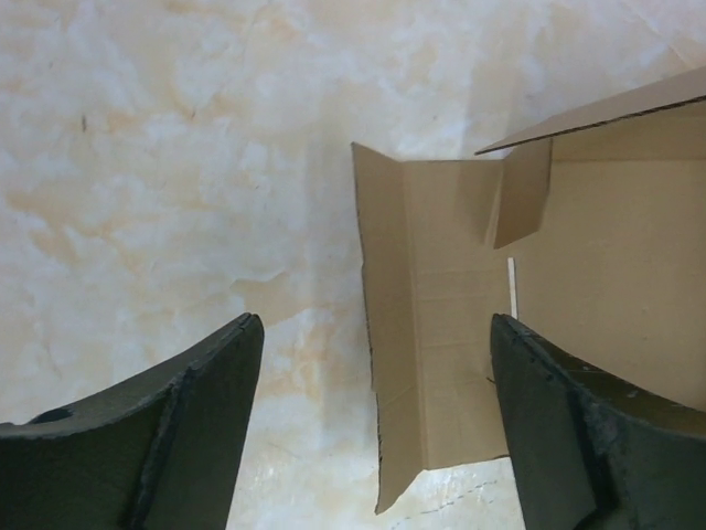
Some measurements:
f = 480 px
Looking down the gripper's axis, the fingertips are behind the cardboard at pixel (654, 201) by 15.0 centimetres.
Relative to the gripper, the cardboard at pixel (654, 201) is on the right.
